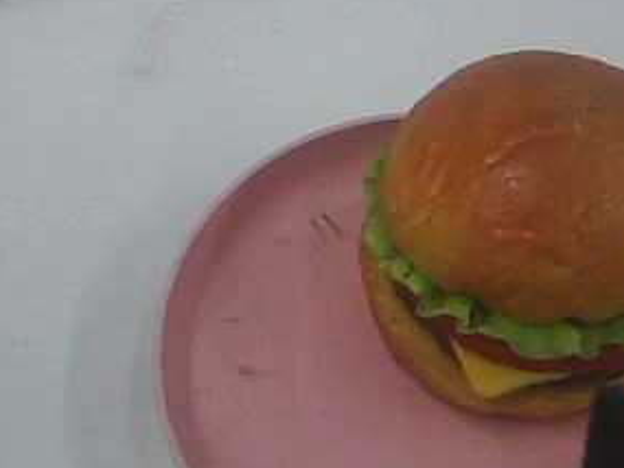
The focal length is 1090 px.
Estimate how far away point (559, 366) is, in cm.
33.9
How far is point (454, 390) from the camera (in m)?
0.365
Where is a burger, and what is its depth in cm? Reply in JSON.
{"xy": [539, 239], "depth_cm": 32.7}
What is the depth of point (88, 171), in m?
0.465
